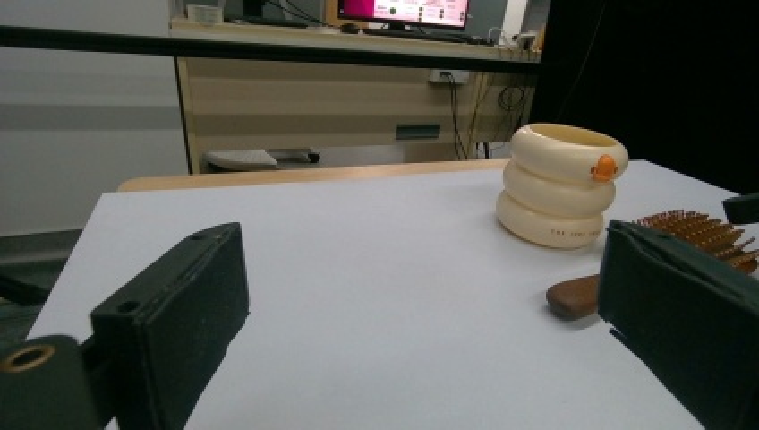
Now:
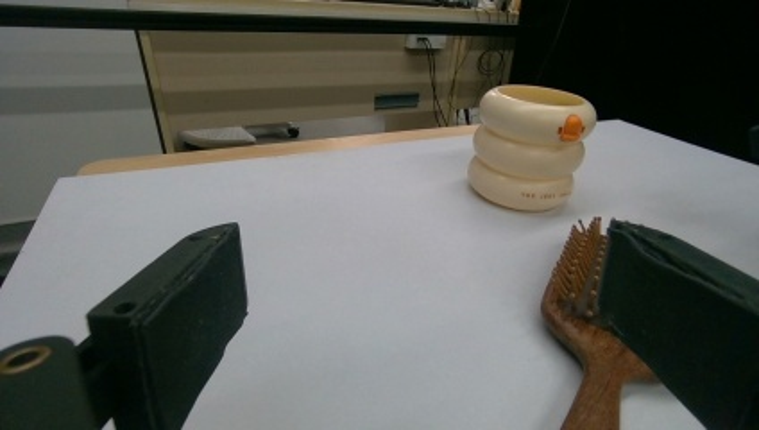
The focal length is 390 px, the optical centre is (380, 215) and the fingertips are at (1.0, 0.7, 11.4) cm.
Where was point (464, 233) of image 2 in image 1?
[493, 267]
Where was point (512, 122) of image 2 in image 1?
[544, 160]
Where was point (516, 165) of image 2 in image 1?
[546, 202]
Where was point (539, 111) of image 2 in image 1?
[572, 151]
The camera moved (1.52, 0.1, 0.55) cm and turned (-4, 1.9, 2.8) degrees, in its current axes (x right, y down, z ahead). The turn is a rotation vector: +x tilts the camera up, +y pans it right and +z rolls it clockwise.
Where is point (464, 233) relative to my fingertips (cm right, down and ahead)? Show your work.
In image 1: (493, 267)
Lens distortion: small
Corrected for the turn = (493, 267) rotated by (4, -1.9, -2.8) degrees = (480, 234)
Parallax in x = 480 - 464 = 16 px
Pixels from centre = 480 - 380 = 100 px
Depth = (focal length * move right - pixels from centre * move ahead) / parallax = (390 * 1.52 - 100 * 0.55) / 16 = (592.8 - 55) / 16 = 537.8 / 16 = 33.6 cm
Right of the camera = (x - centre x) * depth / focal length = (464 - 380) * 33.6 / 390 = 7.2 cm
Down from the camera = (y - centre y) * depth / focal length = (233 - 215) * 33.6 / 390 = 1.6 cm
Offset = (right, down, depth) - fingertips = (7.2, 1.6, 33.6) - (1.0, 0.7, 11.4) = (6.2, 0.9, 22.2) cm
Between the fingers? no
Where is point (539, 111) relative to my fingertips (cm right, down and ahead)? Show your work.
In image 1: (572, 151)
Lens distortion: small
Corrected for the turn = (572, 151) rotated by (4, -1.9, -2.8) degrees = (555, 115)
Parallax in x = 555 - 539 = 16 px
Pixels from centre = 555 - 380 = 175 px
Depth = (focal length * move right - pixels from centre * move ahead) / parallax = (390 * 1.52 - 175 * 0.55) / 16 = (592.8 - 96.25) / 16 = 496.55 / 16 = 31.0 cm
Right of the camera = (x - centre x) * depth / focal length = (539 - 380) * 31.0 / 390 = 12.6 cm
Down from the camera = (y - centre y) * depth / focal length = (111 - 215) * 31.0 / 390 = -8.3 cm
Offset = (right, down, depth) - fingertips = (12.6, -8.3, 31.0) - (1.0, 0.7, 11.4) = (11.6, -9.0, 19.6) cm
Between the fingers? no
